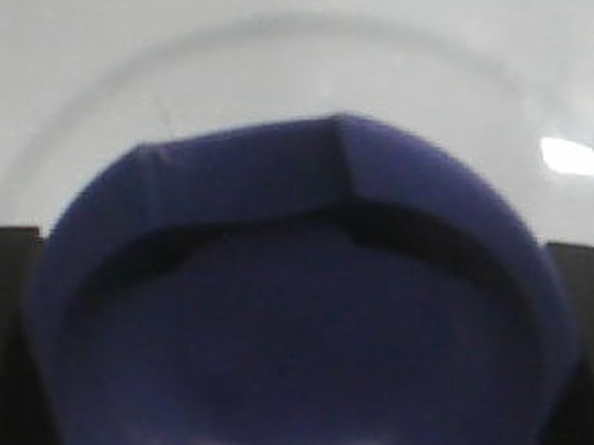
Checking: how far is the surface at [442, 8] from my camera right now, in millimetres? 215 millimetres
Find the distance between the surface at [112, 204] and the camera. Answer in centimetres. 8.7 centimetres
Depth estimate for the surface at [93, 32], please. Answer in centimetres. 21.9 centimetres
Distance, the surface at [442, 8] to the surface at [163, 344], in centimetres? 14.5 centimetres
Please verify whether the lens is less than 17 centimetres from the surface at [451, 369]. yes
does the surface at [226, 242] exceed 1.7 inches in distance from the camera yes
